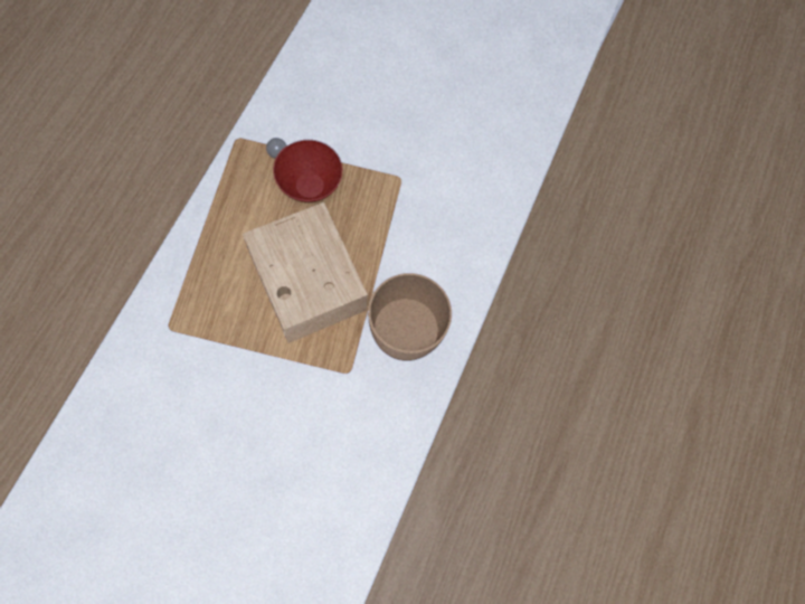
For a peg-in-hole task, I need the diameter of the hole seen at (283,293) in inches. 0.9 inches
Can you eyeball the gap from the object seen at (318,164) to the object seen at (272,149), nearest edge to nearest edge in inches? 0.8 inches
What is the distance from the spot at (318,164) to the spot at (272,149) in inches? 3.2 inches
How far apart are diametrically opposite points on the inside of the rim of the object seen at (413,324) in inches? 4.7 inches
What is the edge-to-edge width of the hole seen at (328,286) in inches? 0.6 inches
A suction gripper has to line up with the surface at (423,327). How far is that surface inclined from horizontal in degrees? 0 deg
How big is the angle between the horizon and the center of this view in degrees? 71 deg
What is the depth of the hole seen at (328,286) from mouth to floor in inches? 0.4 inches
